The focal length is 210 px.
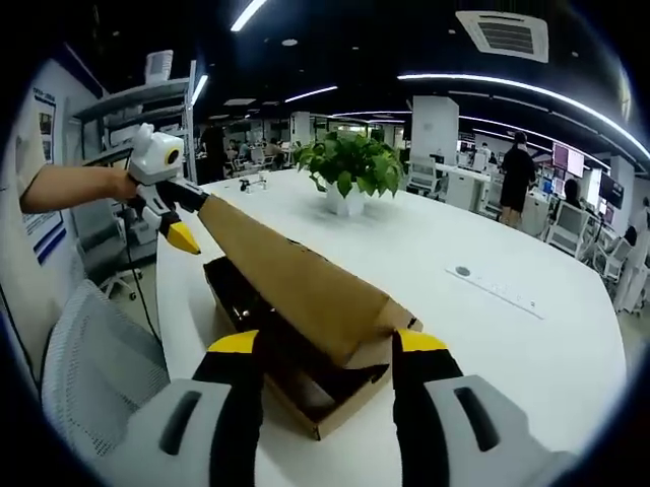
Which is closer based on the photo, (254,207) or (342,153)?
(342,153)

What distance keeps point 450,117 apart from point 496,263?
554.1 cm

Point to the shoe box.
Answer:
[295, 380]

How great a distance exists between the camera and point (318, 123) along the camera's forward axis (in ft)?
19.405

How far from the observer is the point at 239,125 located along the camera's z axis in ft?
18.519

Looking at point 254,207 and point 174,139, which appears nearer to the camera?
point 174,139

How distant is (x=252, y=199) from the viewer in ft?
3.188

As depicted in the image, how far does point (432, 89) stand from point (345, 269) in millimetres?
5712

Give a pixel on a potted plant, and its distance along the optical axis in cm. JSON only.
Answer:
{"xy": [350, 167], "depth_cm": 63.7}

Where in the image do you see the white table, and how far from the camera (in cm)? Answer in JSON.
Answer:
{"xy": [488, 335], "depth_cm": 26.3}

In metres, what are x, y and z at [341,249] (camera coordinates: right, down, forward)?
(0.041, 0.024, 0.544)

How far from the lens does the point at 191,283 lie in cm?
39.6

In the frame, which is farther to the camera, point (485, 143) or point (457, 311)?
point (485, 143)

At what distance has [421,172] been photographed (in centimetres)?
302.9

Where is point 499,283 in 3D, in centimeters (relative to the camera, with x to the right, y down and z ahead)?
(41.8, 10.6, 38.2)

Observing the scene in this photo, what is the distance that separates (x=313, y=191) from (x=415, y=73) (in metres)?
4.060

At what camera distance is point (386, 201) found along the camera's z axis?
3.082 feet

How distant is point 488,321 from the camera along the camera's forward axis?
0.955ft

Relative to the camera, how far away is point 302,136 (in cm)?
598.2

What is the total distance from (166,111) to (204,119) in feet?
12.463
